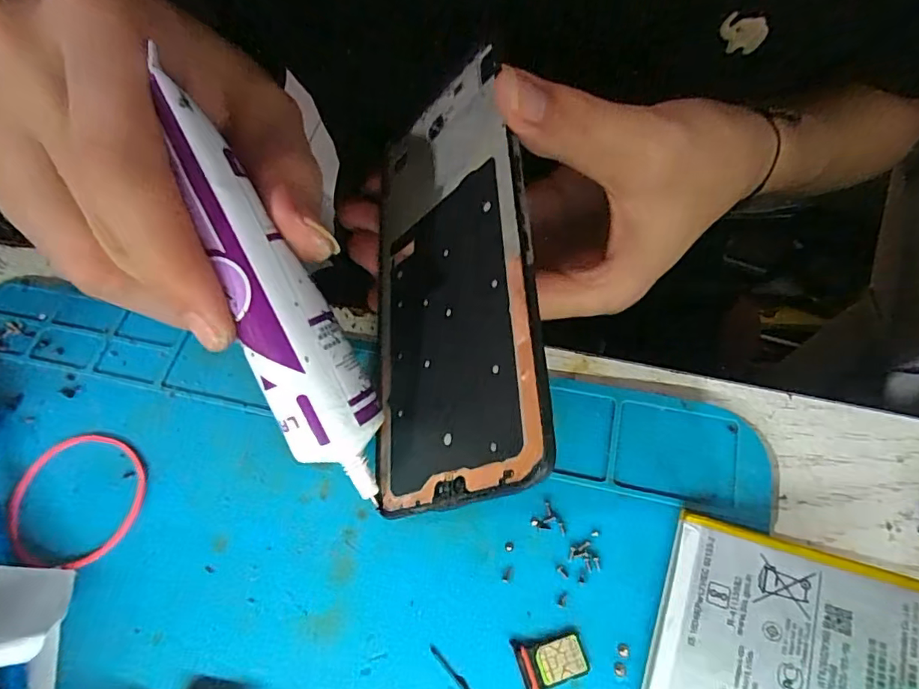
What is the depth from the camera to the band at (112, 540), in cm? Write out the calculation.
Opposite edges: (7, 504), (144, 503)
Real span across the line of sight ≈ 4.4 cm
Span in the image = √((144 - 7)² + (504 - 503)²) = 137 px
Focal length ≈ 520 px
Distance = focal length × real span / span in the image = 520 × 4.4 / 137 = 16.7 cm
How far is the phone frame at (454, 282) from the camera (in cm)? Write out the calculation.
Opposite edges: (478, 51), (527, 487)
Real span across the line of sight ≈ 14.0 cm
Span in the image = √((527 - 478)² + (487 - 51)²) = 439 px
Distance = focal length × real span / span in the image = 520 × 14.0 / 439 = 16.6 cm
